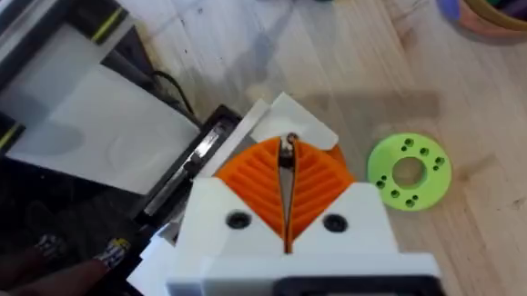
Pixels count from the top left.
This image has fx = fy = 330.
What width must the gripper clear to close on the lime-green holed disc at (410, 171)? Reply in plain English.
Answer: The real width of the lime-green holed disc at (410, 171) is roughly 89 millimetres.
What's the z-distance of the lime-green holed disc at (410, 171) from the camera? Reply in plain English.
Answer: The lime-green holed disc at (410, 171) has a depth from the camera of 388 millimetres.
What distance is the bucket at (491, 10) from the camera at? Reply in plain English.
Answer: The bucket at (491, 10) lies at roughly 290 millimetres from the camera.
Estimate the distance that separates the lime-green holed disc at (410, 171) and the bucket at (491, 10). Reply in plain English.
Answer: As the crow flies, the lime-green holed disc at (410, 171) to the bucket at (491, 10) is 185 millimetres.
